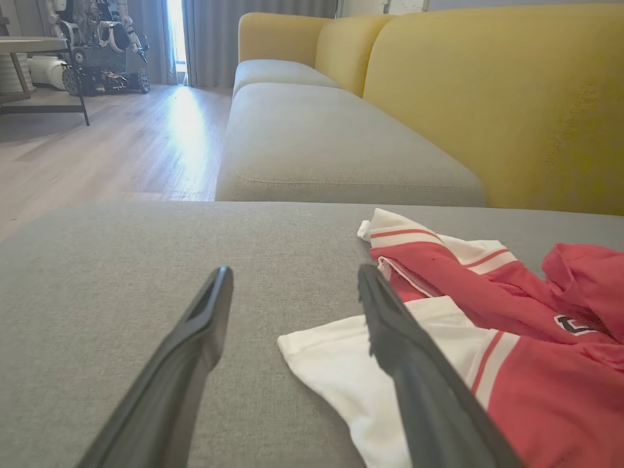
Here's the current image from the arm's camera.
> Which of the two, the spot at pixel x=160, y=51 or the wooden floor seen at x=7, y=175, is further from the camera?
The spot at pixel x=160, y=51
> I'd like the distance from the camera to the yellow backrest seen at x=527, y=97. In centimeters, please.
64.7 centimeters
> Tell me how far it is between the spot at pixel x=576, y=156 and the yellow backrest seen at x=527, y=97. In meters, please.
0.146 meters
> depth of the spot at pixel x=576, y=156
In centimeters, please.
60.7 centimeters
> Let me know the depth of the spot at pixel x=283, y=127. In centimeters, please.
80.3 centimeters
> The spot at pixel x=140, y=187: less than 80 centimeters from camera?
No
